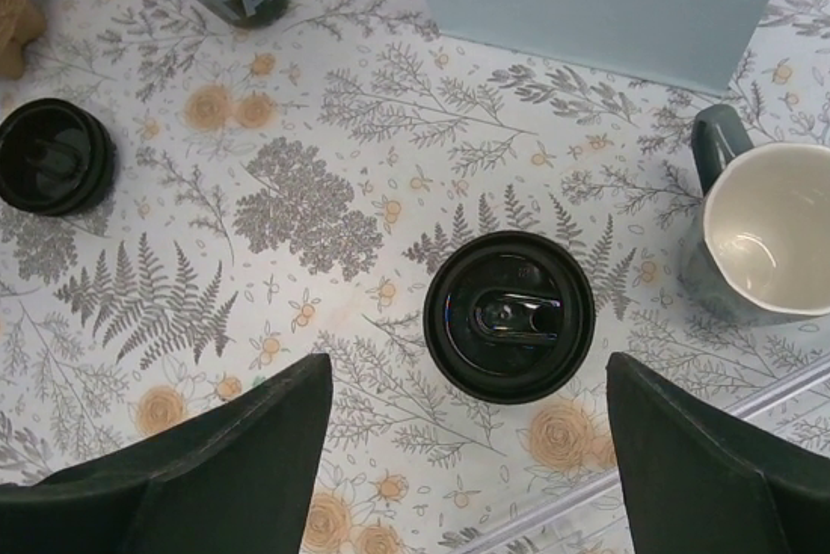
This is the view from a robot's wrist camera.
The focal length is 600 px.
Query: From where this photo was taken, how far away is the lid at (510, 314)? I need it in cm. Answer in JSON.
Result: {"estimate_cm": 29.5}
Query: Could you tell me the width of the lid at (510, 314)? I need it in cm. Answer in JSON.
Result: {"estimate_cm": 8.6}
